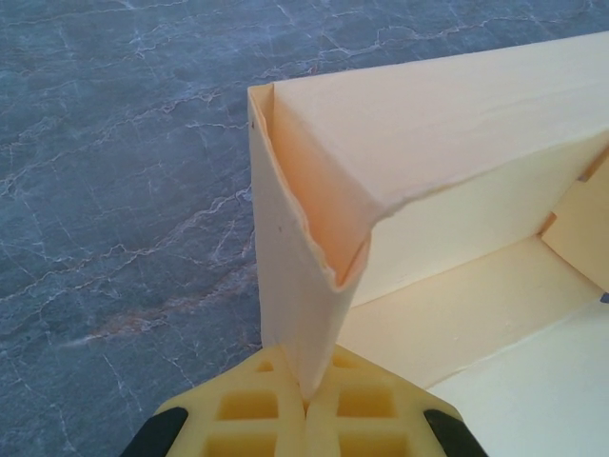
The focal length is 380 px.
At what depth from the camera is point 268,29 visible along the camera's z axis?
9.77 inches

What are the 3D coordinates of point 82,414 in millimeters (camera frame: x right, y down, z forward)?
(-82, 69, 139)

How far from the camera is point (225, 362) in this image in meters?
0.154

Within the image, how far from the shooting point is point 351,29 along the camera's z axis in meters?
0.259

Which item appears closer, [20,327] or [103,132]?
[20,327]

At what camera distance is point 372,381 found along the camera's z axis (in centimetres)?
7.4

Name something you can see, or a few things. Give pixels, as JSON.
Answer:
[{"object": "paper box", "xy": [314, 276]}]

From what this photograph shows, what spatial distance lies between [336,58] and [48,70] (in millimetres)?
171

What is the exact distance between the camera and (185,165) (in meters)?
0.193

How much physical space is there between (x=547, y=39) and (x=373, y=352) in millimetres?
290

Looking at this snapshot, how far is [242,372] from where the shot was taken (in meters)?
0.077

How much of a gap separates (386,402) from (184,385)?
0.105m

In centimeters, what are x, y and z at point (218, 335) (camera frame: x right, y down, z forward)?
(-3.4, 4.5, 15.8)

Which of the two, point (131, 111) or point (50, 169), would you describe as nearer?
point (50, 169)

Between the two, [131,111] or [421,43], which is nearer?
[131,111]

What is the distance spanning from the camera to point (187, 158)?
19.5 cm

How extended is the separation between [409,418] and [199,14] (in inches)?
10.53

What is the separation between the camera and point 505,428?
5.59 inches
